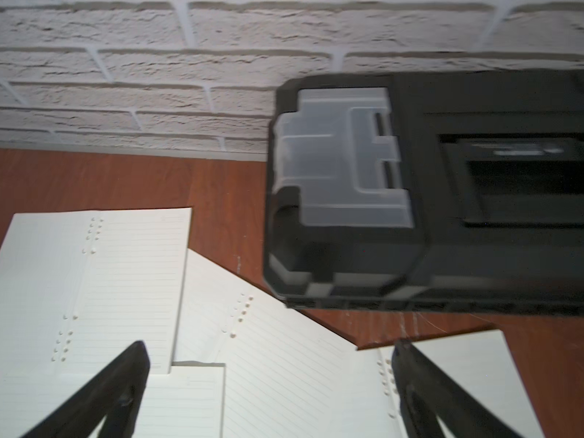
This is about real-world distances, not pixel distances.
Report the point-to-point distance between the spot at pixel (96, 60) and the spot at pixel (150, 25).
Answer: 98 millimeters.
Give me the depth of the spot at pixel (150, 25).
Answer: 243 millimeters.
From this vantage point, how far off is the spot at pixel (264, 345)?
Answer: 312 millimeters.
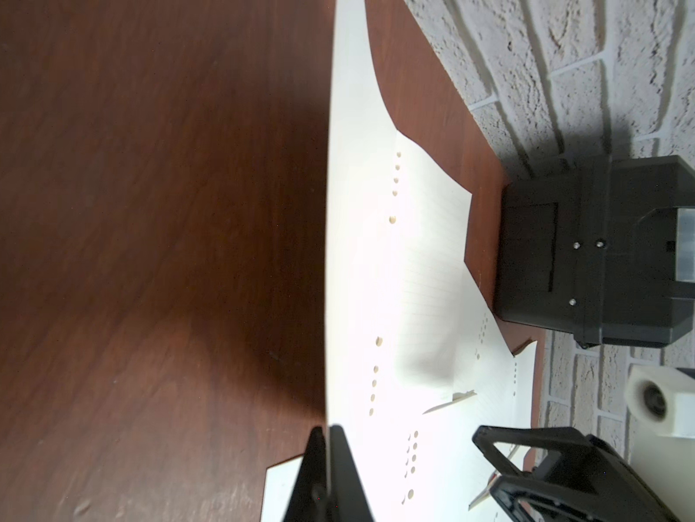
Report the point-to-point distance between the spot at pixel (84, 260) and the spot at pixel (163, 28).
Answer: 90 millimeters.
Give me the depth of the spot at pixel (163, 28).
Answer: 113 millimeters.
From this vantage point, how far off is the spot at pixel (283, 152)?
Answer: 155 millimeters.
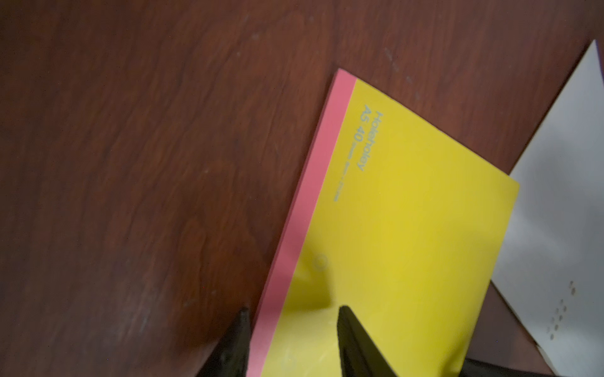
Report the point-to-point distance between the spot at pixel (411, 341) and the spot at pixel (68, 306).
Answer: 169 millimeters.
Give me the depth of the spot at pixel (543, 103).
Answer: 163 millimeters.
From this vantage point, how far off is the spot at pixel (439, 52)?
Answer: 123 millimeters.
